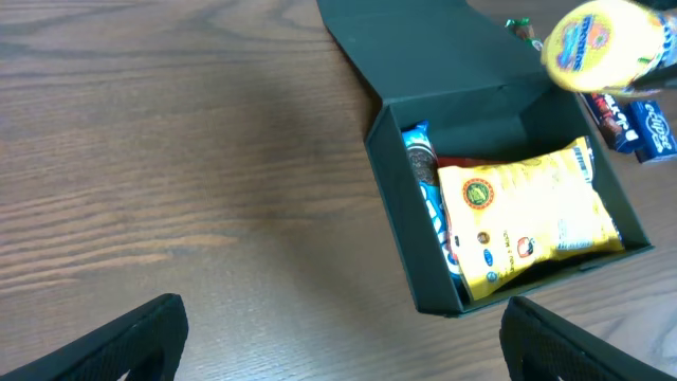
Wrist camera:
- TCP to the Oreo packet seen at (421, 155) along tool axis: 9.3 in
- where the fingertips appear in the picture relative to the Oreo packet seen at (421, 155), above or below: below
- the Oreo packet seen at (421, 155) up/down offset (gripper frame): 1.6 in down
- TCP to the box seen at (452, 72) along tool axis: 11.0 in
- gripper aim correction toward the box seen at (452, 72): 4.2 in to the right; 1.2 in up
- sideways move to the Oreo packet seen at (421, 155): 3.0 in to the right
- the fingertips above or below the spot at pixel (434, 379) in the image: above
